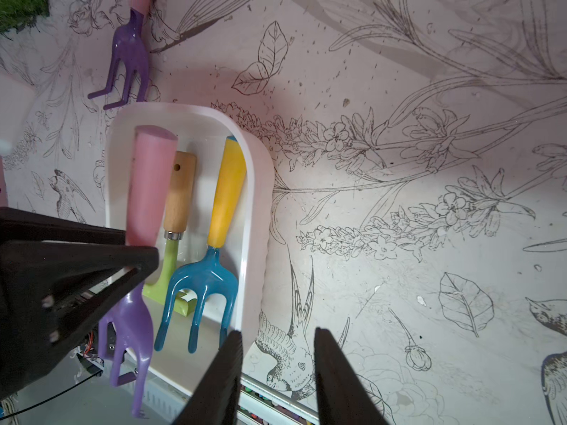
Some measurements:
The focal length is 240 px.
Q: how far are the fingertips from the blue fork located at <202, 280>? Approx. 17.1 cm
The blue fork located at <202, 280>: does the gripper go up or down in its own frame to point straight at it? Down
